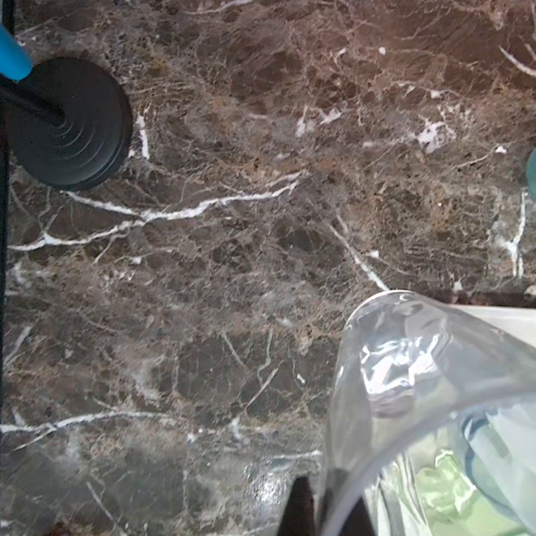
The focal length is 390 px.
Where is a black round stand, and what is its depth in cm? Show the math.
Position in the image: (71, 154)
Opposite edges: (24, 168), (115, 80)
Apparent size = √((115 − 24)² + (168 − 80)²) = 127 px
Physical size ≈ 11.2 cm
Distance from the camera = focal length × physical size ÷ apparent size = 390 × 11.2 ÷ 127 = 34.4 cm
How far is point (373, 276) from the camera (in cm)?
35.6
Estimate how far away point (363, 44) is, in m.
0.358
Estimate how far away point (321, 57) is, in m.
0.360
